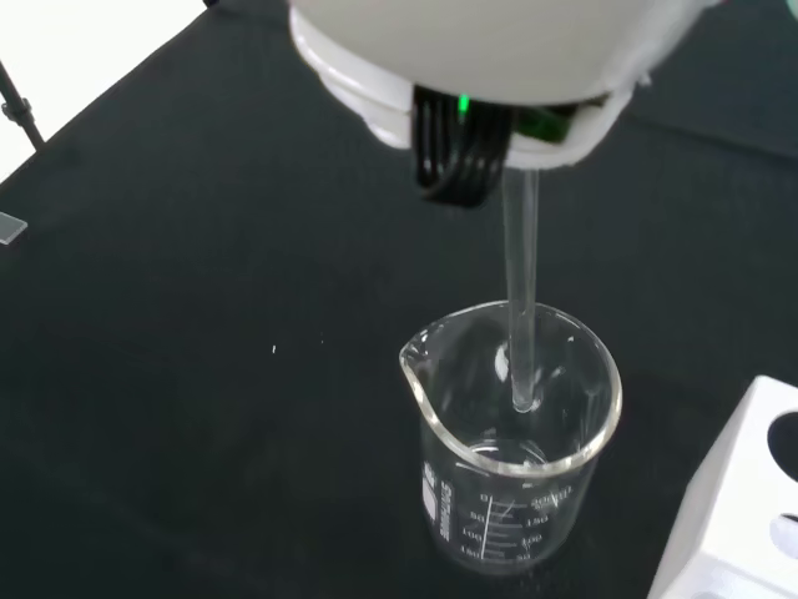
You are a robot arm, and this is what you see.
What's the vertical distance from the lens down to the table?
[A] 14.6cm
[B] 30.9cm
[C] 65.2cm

[B]

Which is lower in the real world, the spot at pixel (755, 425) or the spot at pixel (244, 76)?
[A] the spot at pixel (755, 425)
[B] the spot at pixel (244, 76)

[B]

